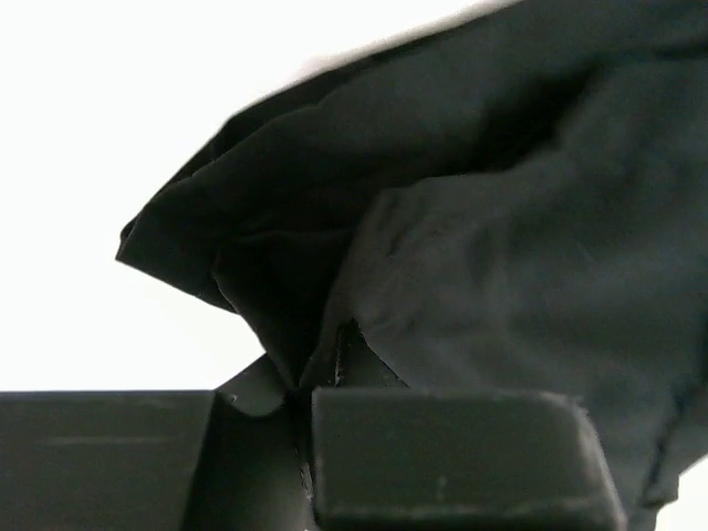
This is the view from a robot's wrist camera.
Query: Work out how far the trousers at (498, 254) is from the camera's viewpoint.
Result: approximately 186 millimetres
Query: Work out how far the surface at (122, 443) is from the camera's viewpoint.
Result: approximately 32 millimetres
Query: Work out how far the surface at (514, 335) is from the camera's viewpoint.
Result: approximately 207 millimetres
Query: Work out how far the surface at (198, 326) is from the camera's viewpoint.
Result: approximately 191 millimetres
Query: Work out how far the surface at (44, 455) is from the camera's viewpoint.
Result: approximately 31 millimetres
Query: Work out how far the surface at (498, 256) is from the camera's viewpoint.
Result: approximately 186 millimetres
